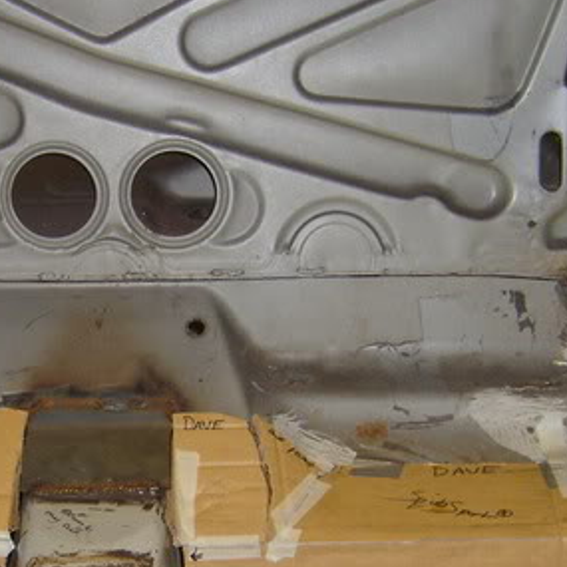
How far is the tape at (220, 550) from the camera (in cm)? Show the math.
Edges: (187, 549), (262, 548)
Physical size ≈ 6.5 cm
Size in pixels = √((262 − 187)² + (549 − 548)²) = 75 px
Focal length ≈ 1610 px
Depth = focal length × physical size / size in pixels = 1610 × 6.5 / 75 = 139.5 cm
